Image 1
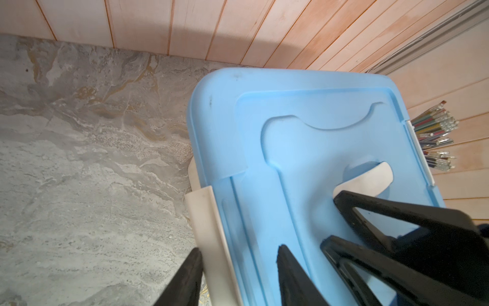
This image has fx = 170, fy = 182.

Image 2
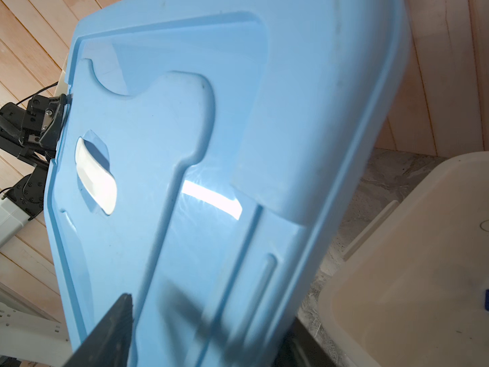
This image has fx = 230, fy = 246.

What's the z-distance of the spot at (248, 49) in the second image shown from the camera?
0.073 m
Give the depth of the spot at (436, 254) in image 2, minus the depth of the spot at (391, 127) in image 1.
0.074 m
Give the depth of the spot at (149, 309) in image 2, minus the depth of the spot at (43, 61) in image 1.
-0.117 m
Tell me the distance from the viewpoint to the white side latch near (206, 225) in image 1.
0.096 m
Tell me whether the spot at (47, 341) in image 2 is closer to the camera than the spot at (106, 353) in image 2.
No
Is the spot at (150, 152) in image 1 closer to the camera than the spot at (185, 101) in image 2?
No
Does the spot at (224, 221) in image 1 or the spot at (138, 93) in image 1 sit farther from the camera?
The spot at (138, 93) in image 1
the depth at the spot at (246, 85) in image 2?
0.073 m
